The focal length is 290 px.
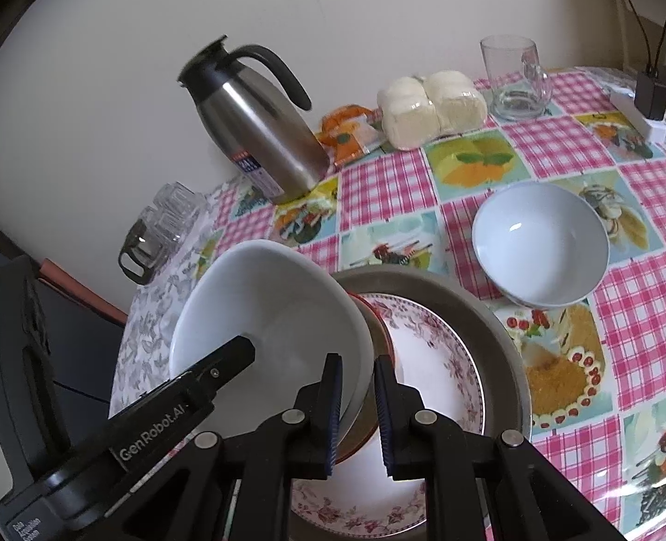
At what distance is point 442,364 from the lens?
17.5 centimetres

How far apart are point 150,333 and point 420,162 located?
568 millimetres

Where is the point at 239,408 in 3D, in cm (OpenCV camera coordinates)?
(-5.7, 8.0, 14.7)

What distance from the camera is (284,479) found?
0.053m

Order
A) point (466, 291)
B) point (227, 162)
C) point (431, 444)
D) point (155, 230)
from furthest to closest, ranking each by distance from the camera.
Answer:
1. point (227, 162)
2. point (155, 230)
3. point (466, 291)
4. point (431, 444)

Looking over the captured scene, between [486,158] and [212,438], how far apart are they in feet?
1.193

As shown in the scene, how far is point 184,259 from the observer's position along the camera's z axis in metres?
0.546

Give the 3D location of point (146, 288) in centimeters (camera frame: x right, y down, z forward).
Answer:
(-46.8, 3.7, 60.4)

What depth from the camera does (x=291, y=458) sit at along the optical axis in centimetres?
6.4

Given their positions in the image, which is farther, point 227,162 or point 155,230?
point 227,162

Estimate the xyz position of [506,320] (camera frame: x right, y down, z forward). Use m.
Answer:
(0.143, 0.040, 0.202)

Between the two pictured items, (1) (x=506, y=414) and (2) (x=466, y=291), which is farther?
(2) (x=466, y=291)

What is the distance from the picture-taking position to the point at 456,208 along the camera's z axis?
282 millimetres

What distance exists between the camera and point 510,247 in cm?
20.8

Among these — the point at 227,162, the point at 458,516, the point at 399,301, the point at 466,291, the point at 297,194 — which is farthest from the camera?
the point at 227,162

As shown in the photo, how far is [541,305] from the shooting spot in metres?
0.146

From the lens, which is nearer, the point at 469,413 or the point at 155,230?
the point at 469,413

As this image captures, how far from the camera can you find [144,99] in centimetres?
44.4

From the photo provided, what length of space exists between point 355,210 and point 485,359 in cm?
25.2

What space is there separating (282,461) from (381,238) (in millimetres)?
273

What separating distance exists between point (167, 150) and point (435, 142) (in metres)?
0.593

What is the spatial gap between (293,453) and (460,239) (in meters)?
0.252

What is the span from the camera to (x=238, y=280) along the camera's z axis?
15.1 centimetres
